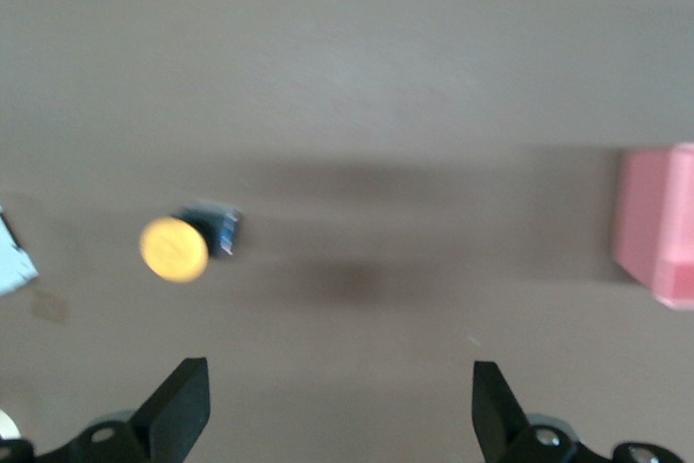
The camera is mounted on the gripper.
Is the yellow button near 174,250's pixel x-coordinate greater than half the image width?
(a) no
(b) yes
(a) no
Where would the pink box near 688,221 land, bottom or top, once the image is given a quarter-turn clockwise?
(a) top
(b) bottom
(b) bottom
